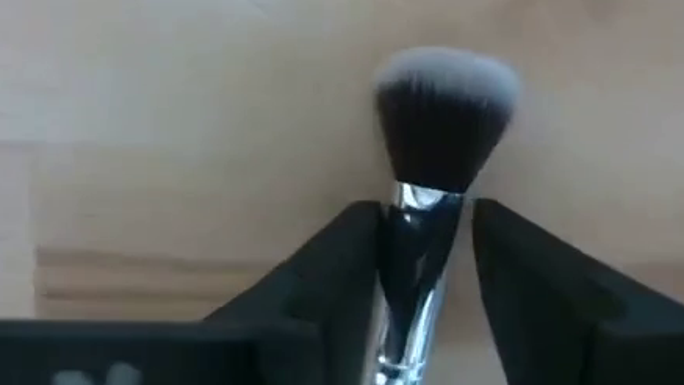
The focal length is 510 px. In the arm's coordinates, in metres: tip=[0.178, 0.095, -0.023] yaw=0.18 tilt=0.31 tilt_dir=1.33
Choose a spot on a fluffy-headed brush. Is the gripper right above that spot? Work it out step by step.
Fluffy-headed brush: at (443, 125)
Where the gripper would land: (423, 212)
Offset right in the picture ≈ 0.000 m
Offset up in the picture ≈ 0.020 m
Picture right, in the arm's axes = (cos(yaw), sin(yaw)) = (cos(0.18), sin(0.18)) = (0.984, 0.179)
Picture up, in the arm's axes = (-sin(yaw), cos(yaw)) = (-0.179, 0.984)
Move = offset right × picture right + offset up × picture up = 0.000 × (0.984, 0.179) + 0.020 × (-0.179, 0.984) = (-0.004, 0.020) m
Goal = tip + move = (0.178, 0.095) + (-0.004, 0.020) = (0.174, 0.115) m
Length of the move = √((-0.004)² + 0.020²) = 0.02040 m
Lined up (within 0.02 m)? 0.02040 ≥ 0.02, so no
